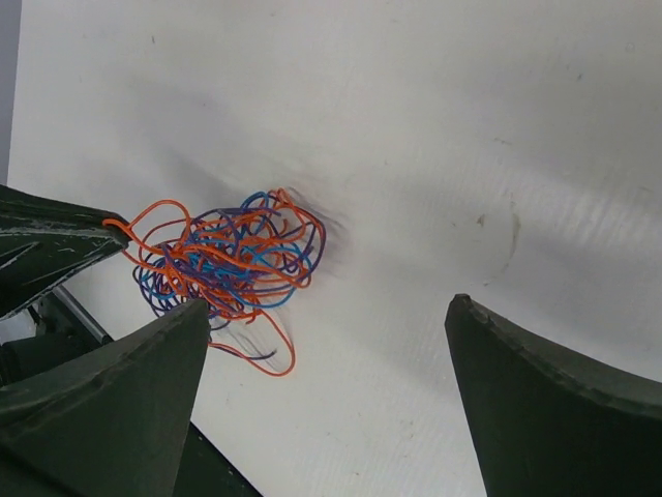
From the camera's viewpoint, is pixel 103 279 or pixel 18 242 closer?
pixel 18 242

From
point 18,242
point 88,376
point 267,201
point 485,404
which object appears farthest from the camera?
point 267,201

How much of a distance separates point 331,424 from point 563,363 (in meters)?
0.208

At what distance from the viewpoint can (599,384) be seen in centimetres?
7.5

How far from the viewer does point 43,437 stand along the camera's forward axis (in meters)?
0.063

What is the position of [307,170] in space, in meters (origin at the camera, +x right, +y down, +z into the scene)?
(-0.015, -0.048, 0.270)

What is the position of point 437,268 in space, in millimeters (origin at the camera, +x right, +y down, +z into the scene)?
(53, 10, 225)

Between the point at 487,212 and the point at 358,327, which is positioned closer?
the point at 487,212

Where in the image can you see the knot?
[226,254]

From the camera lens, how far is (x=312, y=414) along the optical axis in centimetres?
27.9

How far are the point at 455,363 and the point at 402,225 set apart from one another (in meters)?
0.106

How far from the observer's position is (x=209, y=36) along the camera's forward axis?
1.029 feet

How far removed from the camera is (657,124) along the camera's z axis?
0.169 m

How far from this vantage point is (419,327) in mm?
233

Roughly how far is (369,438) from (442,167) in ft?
0.513

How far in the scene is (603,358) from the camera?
0.184 meters

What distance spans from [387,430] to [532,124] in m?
0.174

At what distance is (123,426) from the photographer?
8.8 cm
